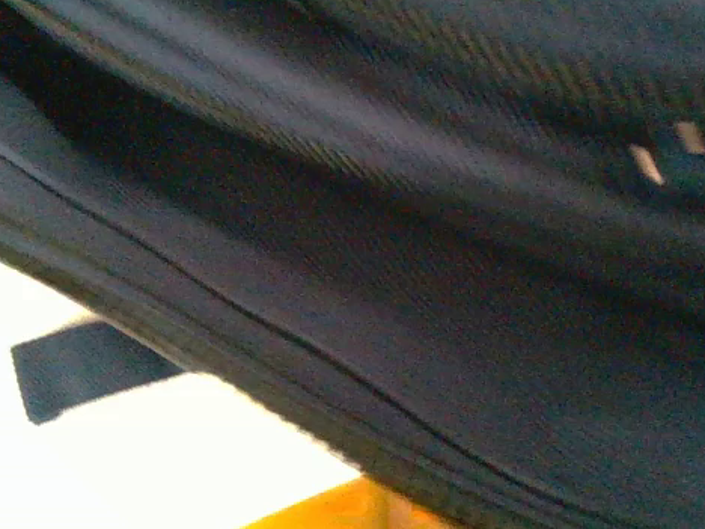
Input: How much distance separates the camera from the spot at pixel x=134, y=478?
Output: Roughly 18 centimeters.
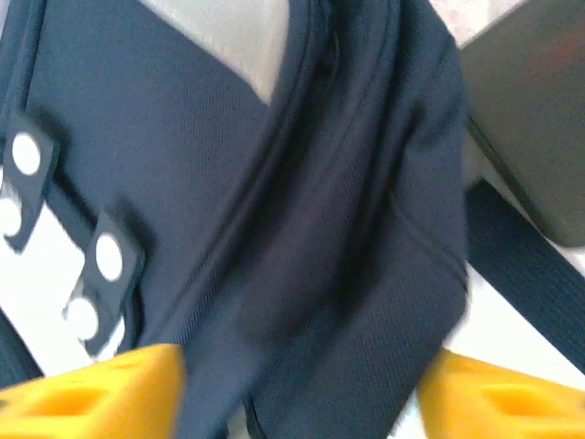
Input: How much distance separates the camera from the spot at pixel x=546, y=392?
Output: Roughly 7 centimeters.
